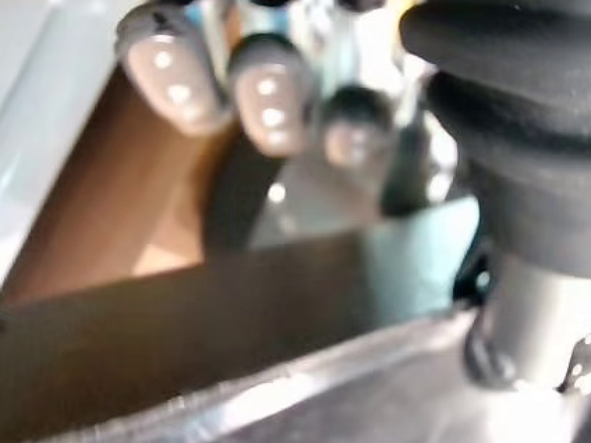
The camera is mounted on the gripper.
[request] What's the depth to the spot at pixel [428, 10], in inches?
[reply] 2.4 inches
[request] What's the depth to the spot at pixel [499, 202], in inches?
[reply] 2.8 inches
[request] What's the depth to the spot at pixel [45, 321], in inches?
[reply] 4.0 inches
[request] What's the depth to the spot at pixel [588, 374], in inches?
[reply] 3.7 inches
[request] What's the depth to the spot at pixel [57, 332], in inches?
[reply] 4.0 inches
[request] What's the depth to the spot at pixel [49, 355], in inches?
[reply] 3.8 inches
